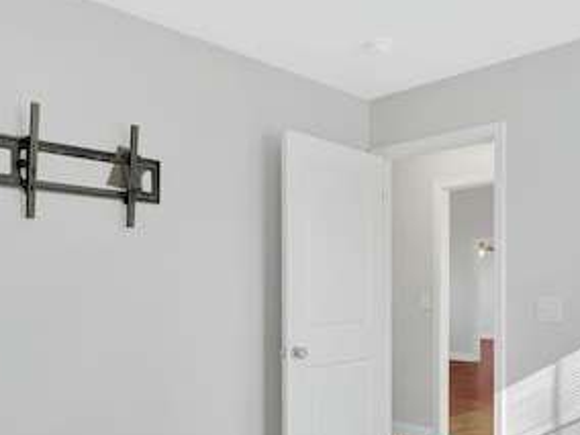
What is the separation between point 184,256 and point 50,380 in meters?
0.80

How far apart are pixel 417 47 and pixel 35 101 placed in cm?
171

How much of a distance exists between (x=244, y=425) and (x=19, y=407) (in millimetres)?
1078

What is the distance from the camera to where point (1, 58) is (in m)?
2.60

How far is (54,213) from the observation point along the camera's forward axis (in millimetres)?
2644

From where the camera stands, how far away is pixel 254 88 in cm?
338

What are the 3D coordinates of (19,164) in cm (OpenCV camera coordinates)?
(-100, -18, 257)

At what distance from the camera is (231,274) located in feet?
10.4

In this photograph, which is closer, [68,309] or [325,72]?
[68,309]

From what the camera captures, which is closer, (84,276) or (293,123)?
(84,276)

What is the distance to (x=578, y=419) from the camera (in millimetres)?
2603

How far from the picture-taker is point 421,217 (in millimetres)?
4844

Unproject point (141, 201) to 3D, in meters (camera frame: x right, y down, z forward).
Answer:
(-0.64, -0.06, 2.90)

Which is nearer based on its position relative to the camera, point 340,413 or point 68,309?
point 68,309

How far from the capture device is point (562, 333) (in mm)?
2709

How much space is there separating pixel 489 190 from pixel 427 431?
646 cm

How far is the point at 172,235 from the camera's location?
2.98 meters

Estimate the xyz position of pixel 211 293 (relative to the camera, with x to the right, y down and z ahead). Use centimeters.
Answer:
(-37, 38, 308)

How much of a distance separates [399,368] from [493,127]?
2374 mm

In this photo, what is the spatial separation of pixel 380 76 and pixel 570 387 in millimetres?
1969

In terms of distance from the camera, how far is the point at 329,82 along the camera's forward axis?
12.1 feet
